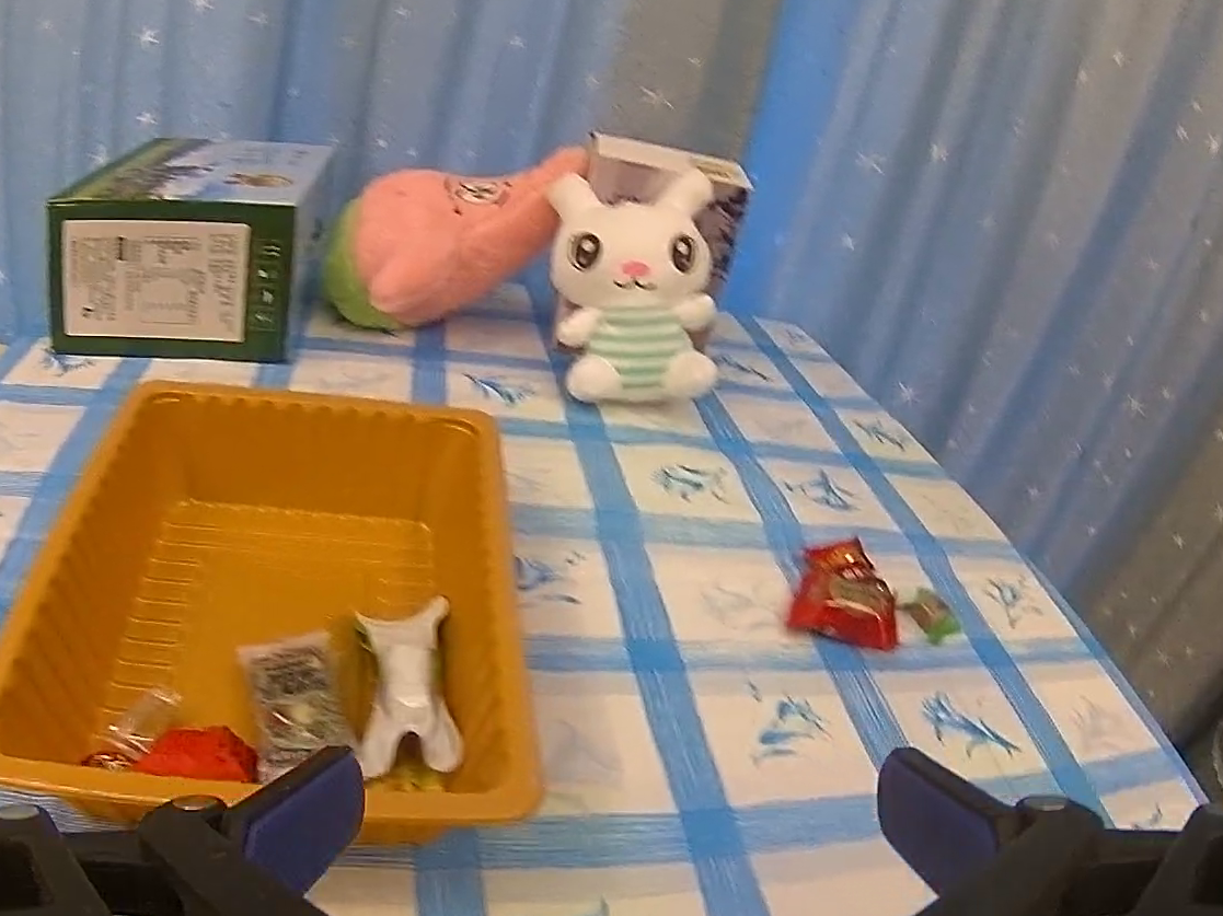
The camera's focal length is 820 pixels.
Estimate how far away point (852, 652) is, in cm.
47.0
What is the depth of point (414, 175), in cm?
63.2
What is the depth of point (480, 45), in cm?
76.1
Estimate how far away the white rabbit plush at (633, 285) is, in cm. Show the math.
Physical size: about 11.7 cm
Edge pixels: (557, 289), (707, 283)
Apparent size = sqrt((707 - 557)^2 + (289 - 283)^2) = 150 px
Distance = focal length * physical size / apparent size = 820 * 11.7 / 150 = 64.0 cm
